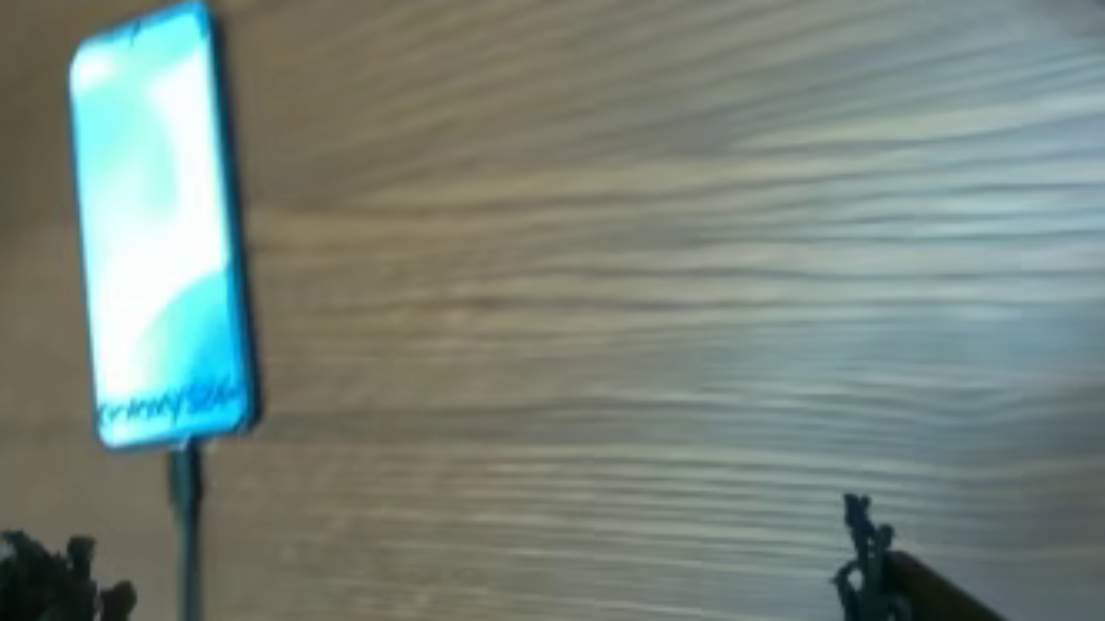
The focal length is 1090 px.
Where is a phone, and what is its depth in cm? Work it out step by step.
Location: (148, 115)
Edges: (144, 18), (178, 441)
Size in the image = sqrt((178 - 144)**2 + (441 - 18)**2) = 424 px
Real size ~ 16.0 cm
Distance from the camera = focal length * real size / size in the image = 1090 * 16.0 / 424 = 41.1 cm
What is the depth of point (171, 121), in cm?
40.3
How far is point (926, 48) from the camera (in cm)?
29.1
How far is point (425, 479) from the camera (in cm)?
35.0
